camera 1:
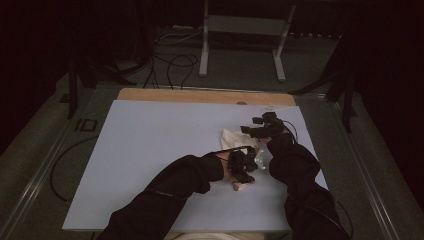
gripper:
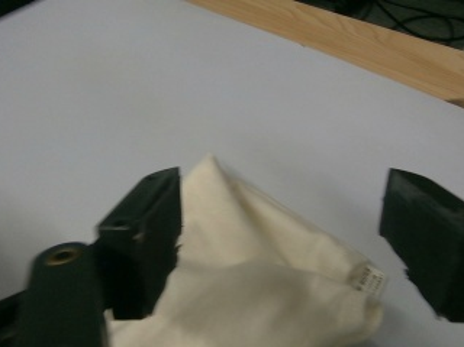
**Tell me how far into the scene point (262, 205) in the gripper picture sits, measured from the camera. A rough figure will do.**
Point (262, 205) in the gripper picture sits about 20 centimetres away.

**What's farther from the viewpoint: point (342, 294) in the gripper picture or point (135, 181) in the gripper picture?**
My answer is point (135, 181) in the gripper picture.

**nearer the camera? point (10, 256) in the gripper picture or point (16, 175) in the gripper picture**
Point (10, 256) in the gripper picture is nearer the lens.

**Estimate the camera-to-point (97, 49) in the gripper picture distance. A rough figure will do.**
Depth: 36 centimetres.

